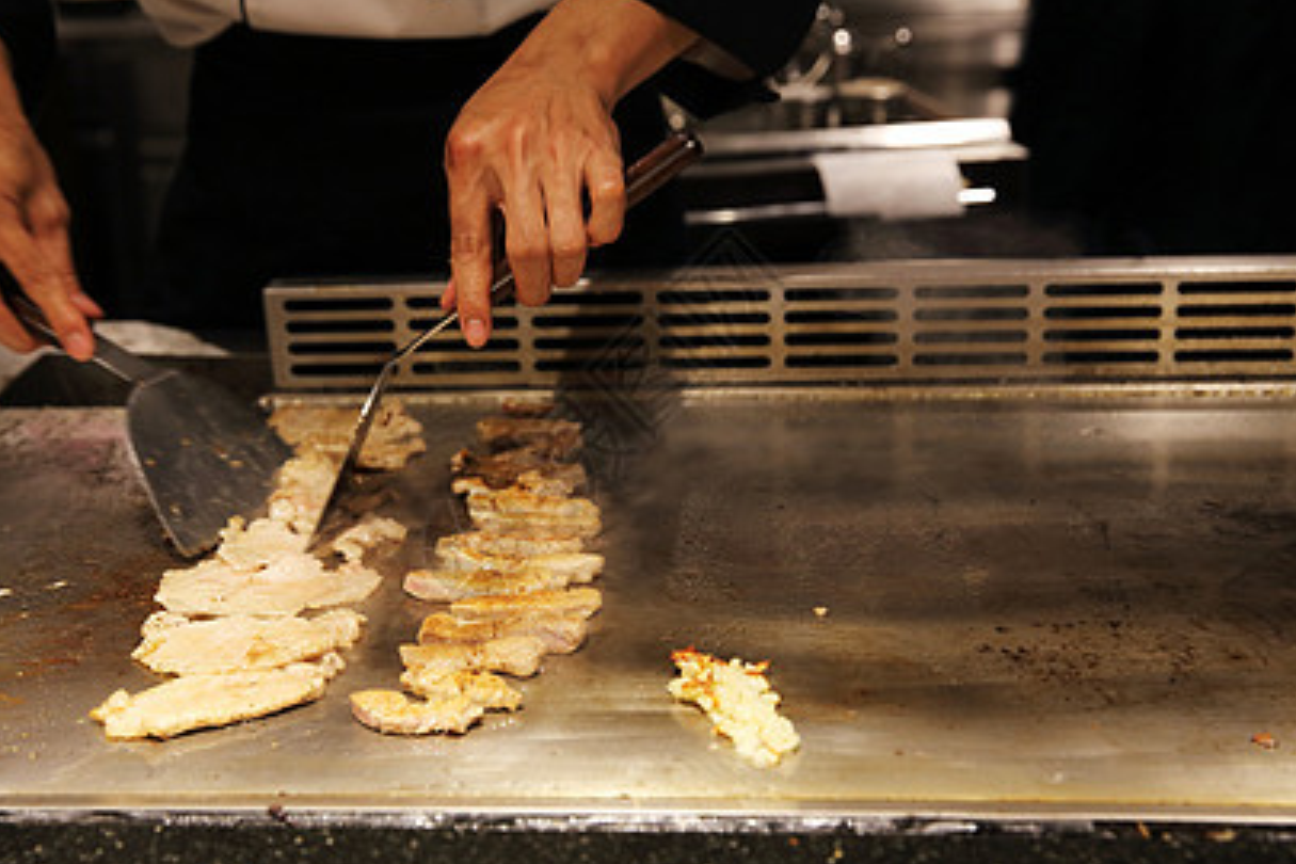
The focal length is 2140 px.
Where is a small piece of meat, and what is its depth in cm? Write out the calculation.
Location: (212, 699)
Edge pixels: (94, 718), (340, 670)
Apparent size = sqrt((340 - 94)^2 + (718 - 670)^2) = 251 px
Real size: about 10.5 cm
Depth = focal length * real size / apparent size = 2140 * 10.5 / 251 = 89.5 cm
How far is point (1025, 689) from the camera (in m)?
0.889
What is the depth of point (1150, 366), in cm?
118.0
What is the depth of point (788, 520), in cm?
104.5
